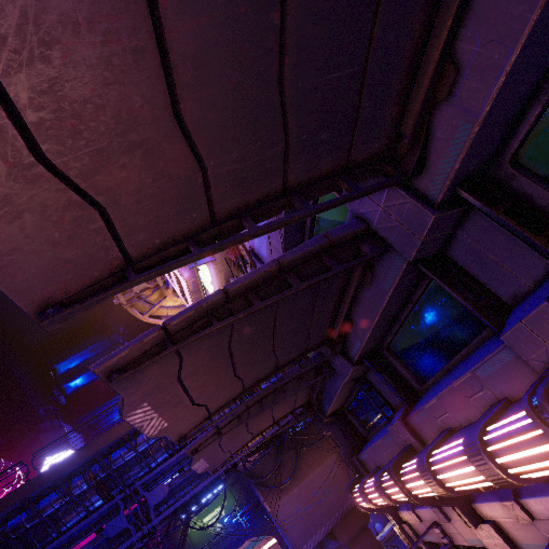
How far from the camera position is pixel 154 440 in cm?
1973

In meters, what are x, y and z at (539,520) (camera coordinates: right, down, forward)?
(4.35, 4.04, 5.12)

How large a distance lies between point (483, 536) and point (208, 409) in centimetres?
629

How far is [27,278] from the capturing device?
262cm

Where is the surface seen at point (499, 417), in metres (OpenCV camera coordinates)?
(3.04, 1.94, 4.33)

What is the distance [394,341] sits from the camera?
7.59 metres

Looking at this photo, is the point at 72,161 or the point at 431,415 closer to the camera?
the point at 72,161

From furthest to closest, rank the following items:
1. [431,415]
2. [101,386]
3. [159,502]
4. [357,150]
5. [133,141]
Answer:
[101,386] > [159,502] > [431,415] > [357,150] > [133,141]

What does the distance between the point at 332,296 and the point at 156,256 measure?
154 inches

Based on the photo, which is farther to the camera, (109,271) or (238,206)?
(238,206)

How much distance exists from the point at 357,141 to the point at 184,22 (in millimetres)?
2174

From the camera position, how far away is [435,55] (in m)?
3.18

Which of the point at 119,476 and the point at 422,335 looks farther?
the point at 119,476

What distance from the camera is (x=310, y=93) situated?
3.05 m

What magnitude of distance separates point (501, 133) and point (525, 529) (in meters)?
6.60

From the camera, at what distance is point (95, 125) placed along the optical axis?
7.41 ft

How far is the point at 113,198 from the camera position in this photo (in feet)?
8.71

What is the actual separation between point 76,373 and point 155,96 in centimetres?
7862

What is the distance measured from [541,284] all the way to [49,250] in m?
4.93

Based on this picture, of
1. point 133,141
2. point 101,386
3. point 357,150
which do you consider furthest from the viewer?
point 101,386

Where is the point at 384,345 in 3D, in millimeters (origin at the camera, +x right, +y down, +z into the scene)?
(2544, 1654, 7680)

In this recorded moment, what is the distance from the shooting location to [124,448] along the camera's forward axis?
19.3 metres

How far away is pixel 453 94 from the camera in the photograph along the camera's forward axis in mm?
3465
